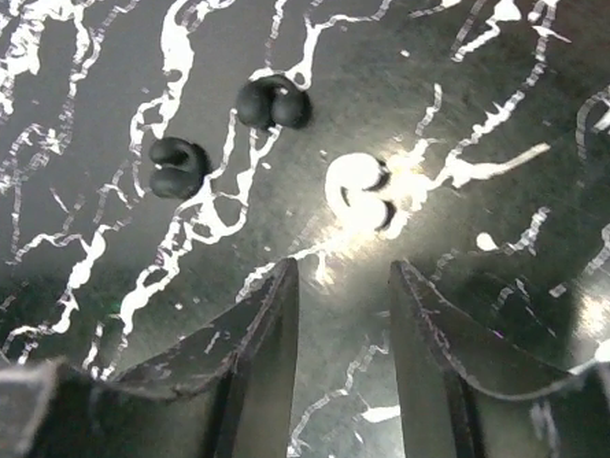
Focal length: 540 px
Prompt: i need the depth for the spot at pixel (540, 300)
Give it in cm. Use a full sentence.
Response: The estimated depth of the spot at pixel (540, 300) from the camera is 17.7 centimetres.

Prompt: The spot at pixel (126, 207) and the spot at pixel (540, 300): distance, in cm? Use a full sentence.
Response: Taking depth into account, the spot at pixel (126, 207) and the spot at pixel (540, 300) are 17.9 centimetres apart.

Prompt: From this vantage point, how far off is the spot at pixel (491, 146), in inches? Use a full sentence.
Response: The spot at pixel (491, 146) appears at a camera distance of 7.2 inches.

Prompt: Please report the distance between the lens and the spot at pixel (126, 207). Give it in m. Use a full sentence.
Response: The camera sees the spot at pixel (126, 207) at a depth of 0.250 metres.

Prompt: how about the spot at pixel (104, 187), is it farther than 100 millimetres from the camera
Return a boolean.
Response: true

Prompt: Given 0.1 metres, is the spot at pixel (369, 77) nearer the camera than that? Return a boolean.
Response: false

